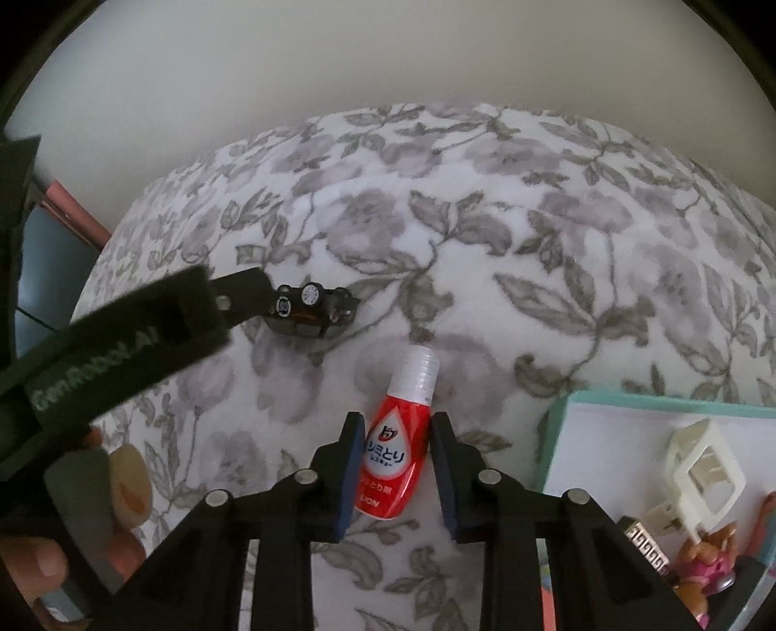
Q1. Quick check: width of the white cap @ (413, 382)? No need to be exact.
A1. Around 20 mm.

